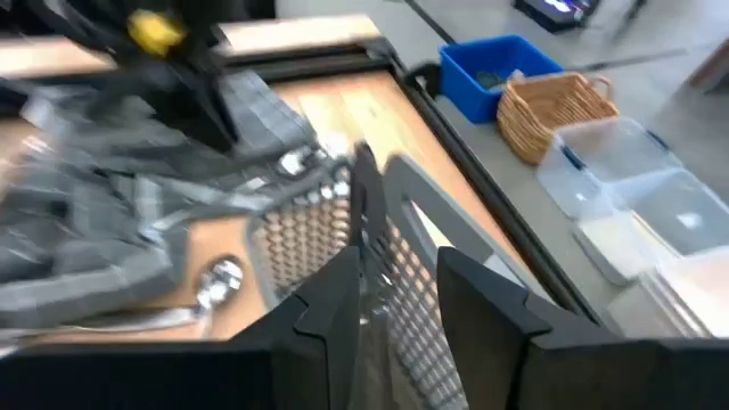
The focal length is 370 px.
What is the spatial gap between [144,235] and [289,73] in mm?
328

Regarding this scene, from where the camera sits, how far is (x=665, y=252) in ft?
4.598

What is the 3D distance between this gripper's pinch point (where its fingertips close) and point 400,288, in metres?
0.164

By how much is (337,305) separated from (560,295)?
38.0cm

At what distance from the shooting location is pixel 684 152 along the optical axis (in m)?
1.918

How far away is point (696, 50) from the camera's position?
8.671 ft

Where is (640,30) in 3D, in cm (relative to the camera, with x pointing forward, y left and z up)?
(277.8, -210.5, 130.0)

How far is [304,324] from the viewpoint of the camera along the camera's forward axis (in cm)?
6.2

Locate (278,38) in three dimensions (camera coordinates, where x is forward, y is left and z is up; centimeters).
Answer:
(63.3, 14.6, 28.1)

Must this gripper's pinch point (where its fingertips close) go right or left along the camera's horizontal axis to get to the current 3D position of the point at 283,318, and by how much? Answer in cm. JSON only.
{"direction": "left", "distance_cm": 2.5}

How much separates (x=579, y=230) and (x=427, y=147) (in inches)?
50.38

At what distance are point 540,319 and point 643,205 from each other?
185.0cm

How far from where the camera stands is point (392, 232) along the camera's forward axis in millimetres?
253

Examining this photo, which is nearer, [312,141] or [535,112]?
[312,141]

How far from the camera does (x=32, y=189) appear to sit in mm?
357

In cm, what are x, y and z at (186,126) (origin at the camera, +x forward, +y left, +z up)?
(31.5, 15.2, 6.4)

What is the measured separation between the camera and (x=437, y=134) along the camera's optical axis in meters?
0.529

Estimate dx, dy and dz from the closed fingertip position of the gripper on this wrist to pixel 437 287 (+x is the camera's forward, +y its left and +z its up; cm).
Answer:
(-0.8, -1.0, -0.5)

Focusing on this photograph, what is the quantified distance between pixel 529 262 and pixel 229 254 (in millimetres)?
323

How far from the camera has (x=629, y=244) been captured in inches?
53.76

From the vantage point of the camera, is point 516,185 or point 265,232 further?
point 516,185

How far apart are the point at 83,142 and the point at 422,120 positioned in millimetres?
430

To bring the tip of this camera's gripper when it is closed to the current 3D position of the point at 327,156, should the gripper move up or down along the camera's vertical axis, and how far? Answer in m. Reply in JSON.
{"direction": "up", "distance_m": 0.075}

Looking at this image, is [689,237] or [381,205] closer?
[381,205]

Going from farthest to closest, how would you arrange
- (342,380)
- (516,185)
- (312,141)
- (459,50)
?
(459,50) > (516,185) > (312,141) > (342,380)

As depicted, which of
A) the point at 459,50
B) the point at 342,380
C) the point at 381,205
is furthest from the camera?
the point at 459,50

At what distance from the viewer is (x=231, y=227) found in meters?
0.404
